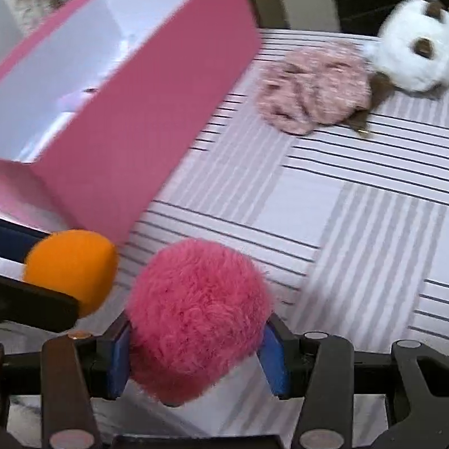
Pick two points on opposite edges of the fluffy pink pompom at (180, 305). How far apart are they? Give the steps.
Physical size ≈ 4.2 cm
Edge pixels: (148, 265), (231, 368)
Apparent size = √((231 − 148)² + (368 − 265)²) = 132 px
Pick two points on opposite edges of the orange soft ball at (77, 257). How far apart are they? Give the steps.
Physical size ≈ 2.9 cm
Edge pixels: (57, 291), (94, 232)
Apparent size = √((94 − 57)² + (291 − 232)²) = 70 px
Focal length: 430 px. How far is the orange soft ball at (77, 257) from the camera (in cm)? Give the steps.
Depth = focal length × physical size / apparent size = 430 × 2.9 / 70 = 17.8 cm
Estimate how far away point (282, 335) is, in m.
0.11
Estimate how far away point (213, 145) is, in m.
0.36
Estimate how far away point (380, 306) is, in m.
0.23
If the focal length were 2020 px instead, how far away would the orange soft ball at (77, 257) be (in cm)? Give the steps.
Depth = focal length × physical size / apparent size = 2020 × 2.9 / 70 = 83.7 cm
